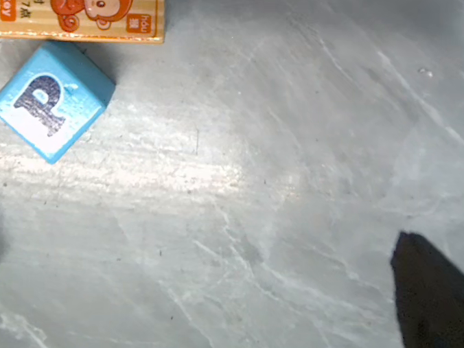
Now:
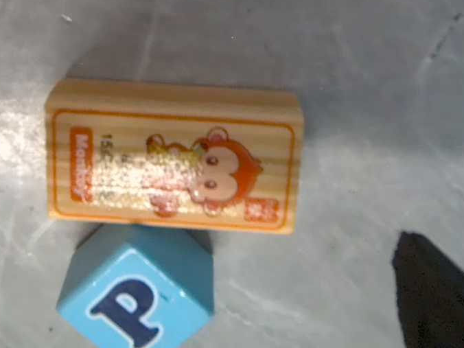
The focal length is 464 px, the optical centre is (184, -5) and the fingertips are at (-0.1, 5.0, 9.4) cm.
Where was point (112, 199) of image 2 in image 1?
[30, 17]
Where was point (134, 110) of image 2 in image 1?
out of view
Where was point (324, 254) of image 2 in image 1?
[200, 81]
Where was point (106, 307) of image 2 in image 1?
[25, 101]
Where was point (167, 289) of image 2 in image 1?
[70, 84]
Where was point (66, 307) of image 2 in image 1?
out of view
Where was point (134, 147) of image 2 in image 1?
out of view
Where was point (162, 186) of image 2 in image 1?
[66, 5]
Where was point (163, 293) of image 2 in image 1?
[67, 87]
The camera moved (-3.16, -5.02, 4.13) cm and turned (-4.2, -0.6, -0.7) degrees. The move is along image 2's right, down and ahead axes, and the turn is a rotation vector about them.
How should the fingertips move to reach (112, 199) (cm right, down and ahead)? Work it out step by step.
Same point in image 1: (30, 17)
Lens distortion: small
Corrected for the turn = (30, 17) rotated by (4.2, 0.6, 0.7) degrees = (35, -19)
Disparity in y = -19 - 199 = -218 px
Pixels from centre = -19 - (-5) = -14 px
Depth = (focal length * move down - pixels from centre * move ahead) / disparity = (464 * (-5.02) - (-14) * 4.13) / (-218) = (-2329.28 - (-57.82)) / (-218) = -2271.46 / (-218) = 10.4 cm
Right of the camera: about -1.6 cm
Down from the camera: about 4.3 cm
Offset = (right, down, depth) - fingertips = (-1.6, 4.3, 10.4) - (-0.1, 5.0, 9.4) = (-1.5, -0.7, 1.0) cm
Would closing now pinch that exact spot? maybe
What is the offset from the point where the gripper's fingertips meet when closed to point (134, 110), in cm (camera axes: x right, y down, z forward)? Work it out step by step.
Same point in image 1: out of view, so can't triangulate
Depth: about 10.7 cm
Right of the camera: about -1.2 cm
Down from the camera: about 2.5 cm
Offset = (right, down, depth) - fingertips = (-1.2, 2.5, 10.7) - (-0.1, 5.0, 9.4) = (-1.1, -2.5, 1.3) cm
Would closing now pinch that exact spot? no
